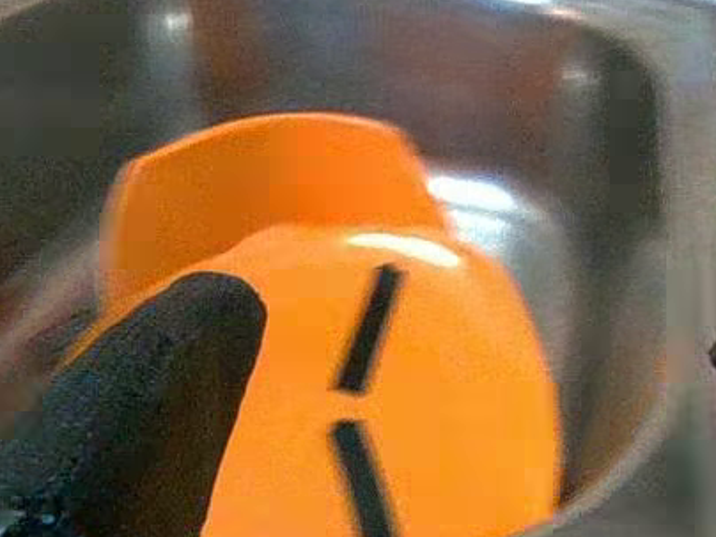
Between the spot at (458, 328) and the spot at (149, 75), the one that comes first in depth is the spot at (458, 328).
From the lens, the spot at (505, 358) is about 36.6cm away.
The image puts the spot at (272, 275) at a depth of 42.9cm.
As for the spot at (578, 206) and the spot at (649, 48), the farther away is the spot at (578, 206).
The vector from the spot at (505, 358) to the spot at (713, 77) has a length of 17.9cm.
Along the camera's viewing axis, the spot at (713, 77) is 34.2cm out.
